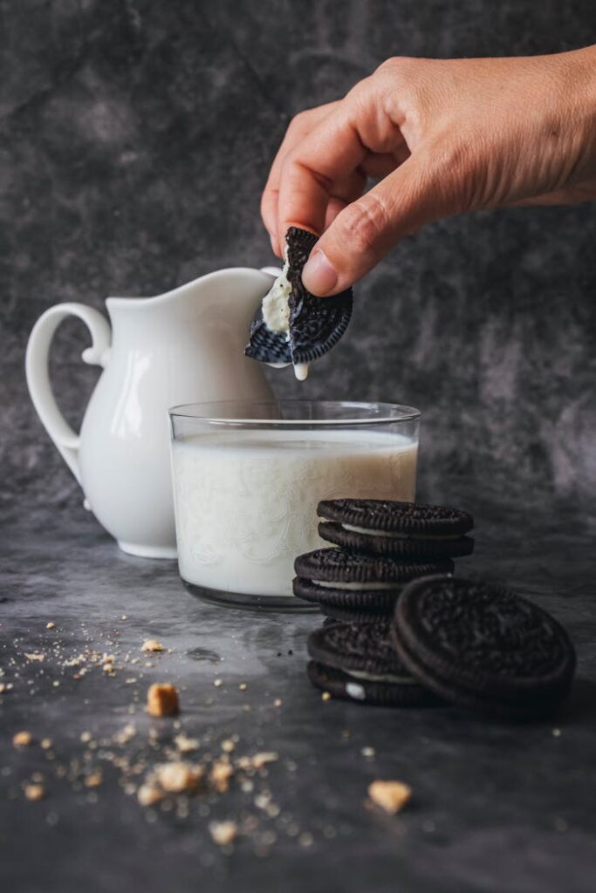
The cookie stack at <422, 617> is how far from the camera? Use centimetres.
Its depth is about 44.1 cm.
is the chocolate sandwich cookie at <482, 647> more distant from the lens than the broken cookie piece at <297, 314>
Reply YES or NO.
NO
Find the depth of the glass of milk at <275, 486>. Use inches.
20.6 in from the camera.
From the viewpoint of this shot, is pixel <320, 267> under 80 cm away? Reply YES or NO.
YES
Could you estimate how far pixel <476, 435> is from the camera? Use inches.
Its depth is about 30.2 in.
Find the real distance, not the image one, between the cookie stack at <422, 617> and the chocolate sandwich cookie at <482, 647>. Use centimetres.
About 1.7 cm.
